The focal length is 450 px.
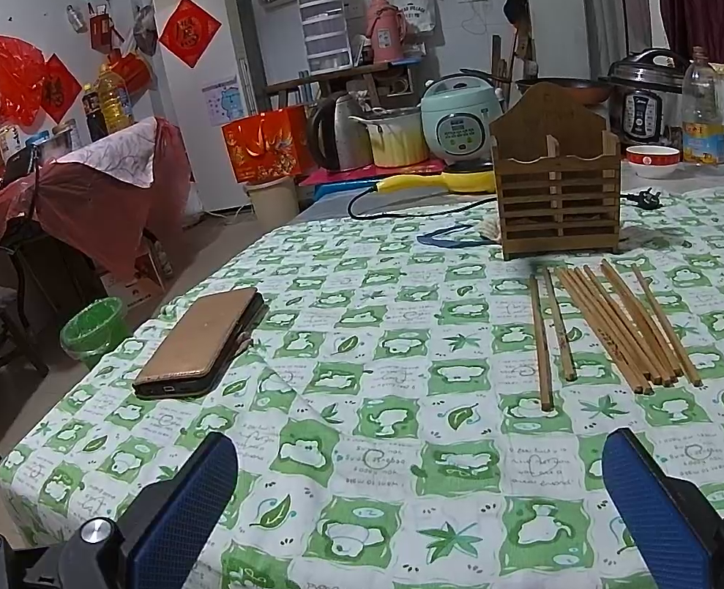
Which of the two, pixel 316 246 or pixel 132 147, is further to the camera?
pixel 132 147

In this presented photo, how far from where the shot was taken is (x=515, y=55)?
2139 mm

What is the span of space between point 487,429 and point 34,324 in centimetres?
225.7

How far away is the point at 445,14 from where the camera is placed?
2162mm

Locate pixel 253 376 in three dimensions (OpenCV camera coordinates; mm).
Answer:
(-86, 63, 343)

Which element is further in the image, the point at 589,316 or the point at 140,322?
the point at 140,322

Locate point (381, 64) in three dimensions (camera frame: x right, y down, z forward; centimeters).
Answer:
(6.8, -113.4, 202.4)

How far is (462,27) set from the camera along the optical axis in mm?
2187

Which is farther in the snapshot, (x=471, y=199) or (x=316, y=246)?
(x=471, y=199)

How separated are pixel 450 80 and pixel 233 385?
98.2 centimetres

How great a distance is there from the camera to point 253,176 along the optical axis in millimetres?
2181

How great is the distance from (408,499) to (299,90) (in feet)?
7.772

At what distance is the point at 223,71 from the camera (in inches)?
89.47

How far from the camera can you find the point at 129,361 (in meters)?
0.417

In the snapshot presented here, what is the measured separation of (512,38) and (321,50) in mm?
1064

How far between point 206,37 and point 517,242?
245.1 cm

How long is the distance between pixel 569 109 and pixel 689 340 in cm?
30.5

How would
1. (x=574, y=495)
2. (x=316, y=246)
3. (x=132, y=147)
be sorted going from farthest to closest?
(x=132, y=147), (x=316, y=246), (x=574, y=495)

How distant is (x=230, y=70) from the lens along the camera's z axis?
226.1cm

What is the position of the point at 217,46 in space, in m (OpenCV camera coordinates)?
(-0.863, -1.394, 2.191)

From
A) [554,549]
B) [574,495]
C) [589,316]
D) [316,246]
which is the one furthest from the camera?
[316,246]

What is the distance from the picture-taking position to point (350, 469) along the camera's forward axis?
24.3 cm

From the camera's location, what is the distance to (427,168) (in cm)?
111.0
